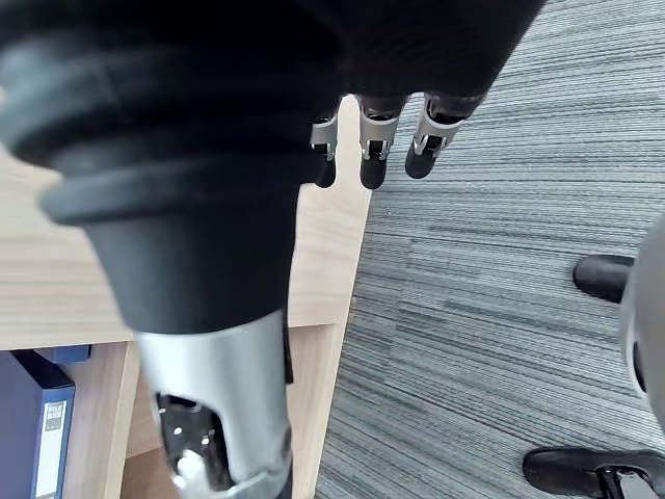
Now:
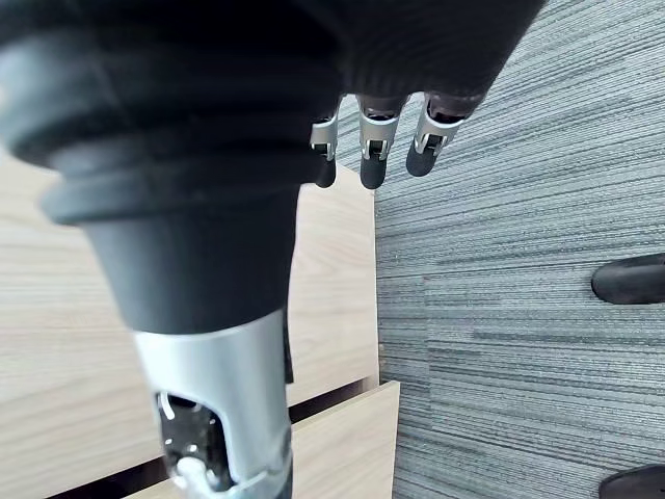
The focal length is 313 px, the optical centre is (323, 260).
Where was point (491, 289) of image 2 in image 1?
[473, 263]
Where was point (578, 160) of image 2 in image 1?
[591, 150]
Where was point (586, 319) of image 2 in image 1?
[555, 307]
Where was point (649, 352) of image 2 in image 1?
[605, 348]
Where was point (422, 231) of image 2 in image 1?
[420, 194]
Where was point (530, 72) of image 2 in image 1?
[568, 48]
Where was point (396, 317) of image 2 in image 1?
[375, 274]
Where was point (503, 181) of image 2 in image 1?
[513, 156]
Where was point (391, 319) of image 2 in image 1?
[370, 275]
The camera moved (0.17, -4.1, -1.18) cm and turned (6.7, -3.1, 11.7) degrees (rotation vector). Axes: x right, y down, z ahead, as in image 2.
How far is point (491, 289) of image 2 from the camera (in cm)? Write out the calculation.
Match in image 1: (473, 263)
Lens distortion: small
Corrected for the turn = (473, 263) rotated by (-6.7, 3.1, -11.7) degrees = (496, 267)
Parallax in y = 267 - 289 = -22 px
Pixels from centre = 267 - 260 = 7 px
Depth = (focal length · move down - pixels from centre · move ahead) / parallax = (313 · (-4.1) - 7 · (-1.18)) / (-22) = (-1283.3 - (-8.26)) / (-22) = -1275.04 / (-22) = 58.0 cm
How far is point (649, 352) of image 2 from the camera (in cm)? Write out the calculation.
Match in image 1: (605, 348)
Lens distortion: too large to triangulate
Depth ≈ 42.9 cm
